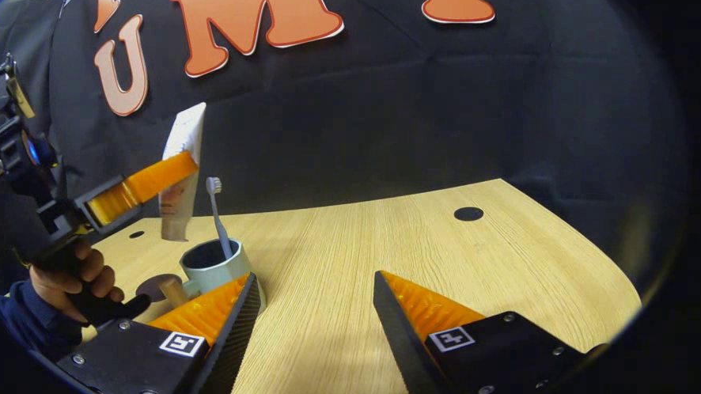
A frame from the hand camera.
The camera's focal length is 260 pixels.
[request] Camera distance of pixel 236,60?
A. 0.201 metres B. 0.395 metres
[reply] B
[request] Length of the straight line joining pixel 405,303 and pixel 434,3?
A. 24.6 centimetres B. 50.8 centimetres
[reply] B
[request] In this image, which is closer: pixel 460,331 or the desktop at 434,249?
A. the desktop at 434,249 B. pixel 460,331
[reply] B
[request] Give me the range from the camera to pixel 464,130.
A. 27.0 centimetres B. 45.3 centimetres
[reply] B
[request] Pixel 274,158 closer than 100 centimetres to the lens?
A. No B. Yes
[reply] B
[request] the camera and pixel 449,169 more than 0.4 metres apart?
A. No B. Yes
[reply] B
